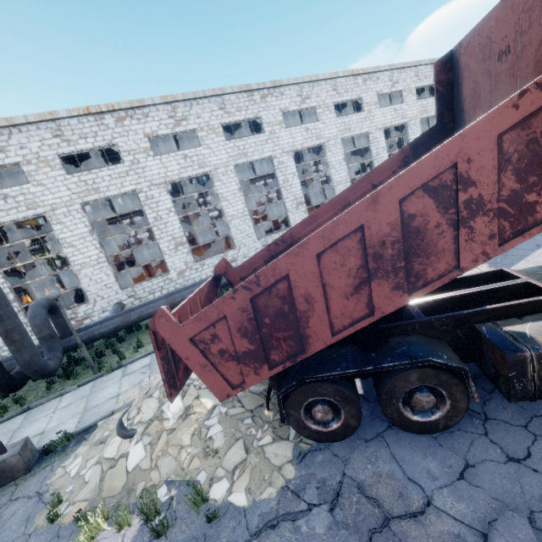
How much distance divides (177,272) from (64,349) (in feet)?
23.2

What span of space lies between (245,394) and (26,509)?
185 inches

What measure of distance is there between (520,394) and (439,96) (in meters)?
5.31

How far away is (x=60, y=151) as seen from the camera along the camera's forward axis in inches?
546

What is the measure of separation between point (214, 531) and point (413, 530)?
2.72 metres

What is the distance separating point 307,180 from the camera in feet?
131

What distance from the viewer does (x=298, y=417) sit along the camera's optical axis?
461 cm

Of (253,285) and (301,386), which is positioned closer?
(253,285)

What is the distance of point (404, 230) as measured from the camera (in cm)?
330

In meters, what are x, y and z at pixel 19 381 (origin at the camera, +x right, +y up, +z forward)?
(-8.27, -3.64, 8.93)

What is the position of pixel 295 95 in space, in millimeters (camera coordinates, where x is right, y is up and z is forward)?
(1739, 12229, 18859)

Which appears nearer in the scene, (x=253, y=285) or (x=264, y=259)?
(x=253, y=285)

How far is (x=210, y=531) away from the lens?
3.96m

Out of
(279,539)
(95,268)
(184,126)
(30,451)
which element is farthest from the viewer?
(184,126)

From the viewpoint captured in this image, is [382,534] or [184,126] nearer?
[382,534]

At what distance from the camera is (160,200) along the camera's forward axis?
16.1m

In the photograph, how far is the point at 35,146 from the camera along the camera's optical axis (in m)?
13.4

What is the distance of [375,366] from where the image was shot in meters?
4.05

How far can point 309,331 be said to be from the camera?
12.7ft

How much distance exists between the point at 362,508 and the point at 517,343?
3.05 metres

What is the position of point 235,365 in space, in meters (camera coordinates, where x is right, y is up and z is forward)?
(-0.56, -1.50, 4.30)

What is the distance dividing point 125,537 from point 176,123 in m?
17.7

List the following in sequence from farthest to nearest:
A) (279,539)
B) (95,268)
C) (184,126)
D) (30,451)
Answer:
(184,126)
(95,268)
(30,451)
(279,539)
